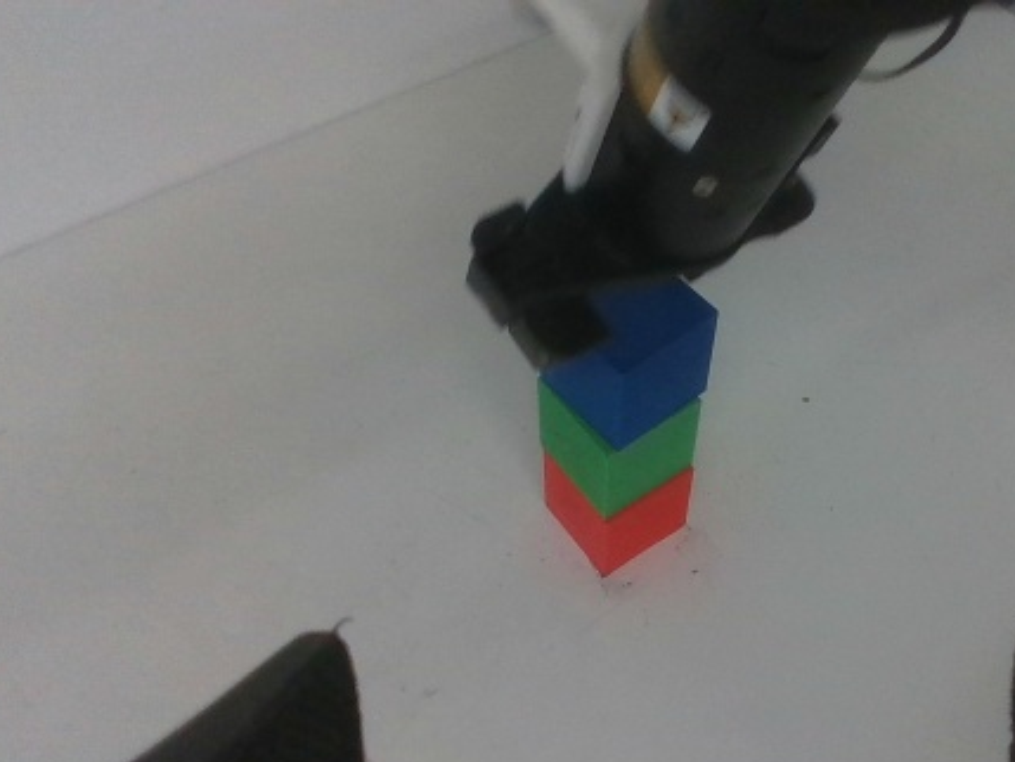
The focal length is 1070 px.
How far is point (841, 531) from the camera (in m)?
0.537
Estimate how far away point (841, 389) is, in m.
0.590
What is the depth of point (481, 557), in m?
0.517
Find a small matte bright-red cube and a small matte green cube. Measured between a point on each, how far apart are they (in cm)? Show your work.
Small matte bright-red cube: at (616, 536), depth ≈ 48.9 cm
Small matte green cube: at (616, 474), depth ≈ 44.7 cm
Gap across the image ≈ 3.0 cm
Depth gap = 48.9 - 44.7 = 4.2 cm
Straight-line distance = √(gap across the image² + depth gap²) = √(3.0² + 4.2²) = 5.2 cm
